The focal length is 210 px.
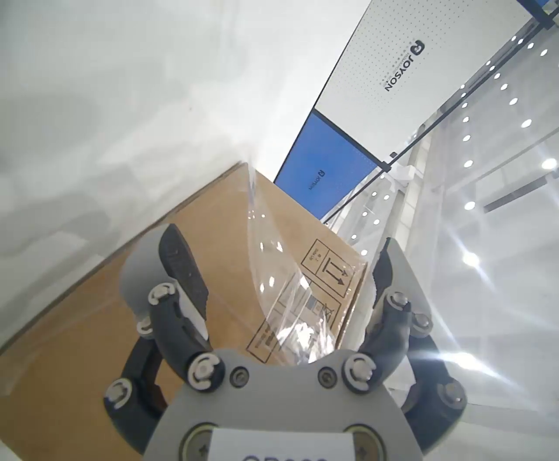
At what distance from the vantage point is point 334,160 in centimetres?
247.2

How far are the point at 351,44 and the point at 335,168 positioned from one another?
3.885 feet

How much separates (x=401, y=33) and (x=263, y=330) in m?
2.221

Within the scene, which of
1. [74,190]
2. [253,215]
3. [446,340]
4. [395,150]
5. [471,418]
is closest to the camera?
[74,190]

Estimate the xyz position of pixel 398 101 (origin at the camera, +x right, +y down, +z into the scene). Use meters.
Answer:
(0.980, -1.126, 1.766)

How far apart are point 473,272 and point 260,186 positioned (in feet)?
27.272

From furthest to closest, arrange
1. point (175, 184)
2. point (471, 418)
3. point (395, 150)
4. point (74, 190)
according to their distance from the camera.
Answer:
point (471, 418), point (395, 150), point (175, 184), point (74, 190)

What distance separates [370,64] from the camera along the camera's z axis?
1.694 m

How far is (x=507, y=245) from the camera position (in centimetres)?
543.7

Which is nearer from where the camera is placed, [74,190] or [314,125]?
[74,190]

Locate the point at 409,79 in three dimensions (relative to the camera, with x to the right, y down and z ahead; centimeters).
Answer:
(100.9, -122.8, 161.8)

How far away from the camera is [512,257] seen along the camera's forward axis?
5190 mm

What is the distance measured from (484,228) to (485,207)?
704 millimetres

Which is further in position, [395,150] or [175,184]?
[395,150]

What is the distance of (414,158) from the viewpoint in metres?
8.164

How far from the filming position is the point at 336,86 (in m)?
1.942

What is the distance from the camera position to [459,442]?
12.074ft

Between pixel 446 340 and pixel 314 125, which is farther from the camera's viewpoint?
pixel 446 340

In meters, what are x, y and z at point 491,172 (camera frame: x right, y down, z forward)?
(6.761, -1.892, 6.391)

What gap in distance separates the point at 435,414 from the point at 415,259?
933.1cm

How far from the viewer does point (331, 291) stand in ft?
0.585

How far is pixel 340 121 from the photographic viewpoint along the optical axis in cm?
213.8

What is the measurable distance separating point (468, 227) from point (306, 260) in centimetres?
902.9
